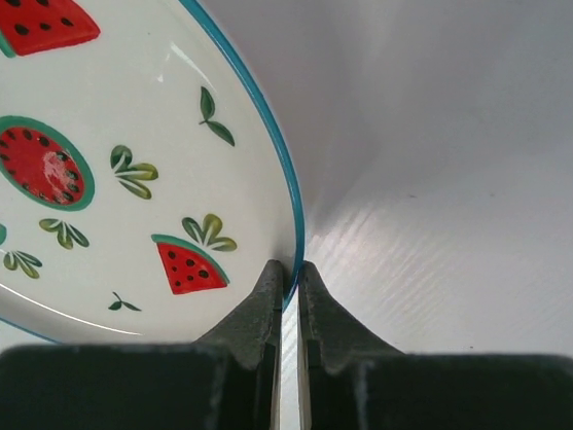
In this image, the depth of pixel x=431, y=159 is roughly 5.2 inches.
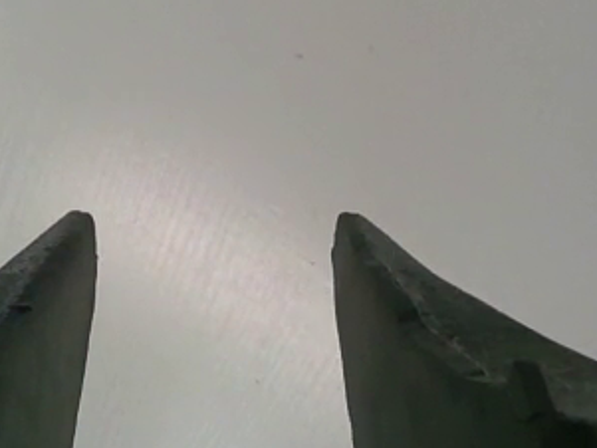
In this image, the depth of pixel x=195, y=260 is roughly 12.6 inches.
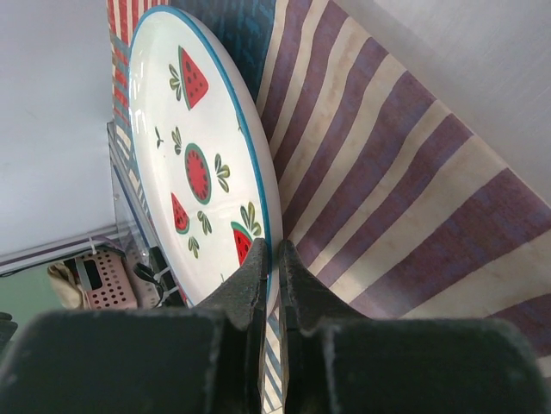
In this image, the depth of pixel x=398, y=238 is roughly 4.4 inches.
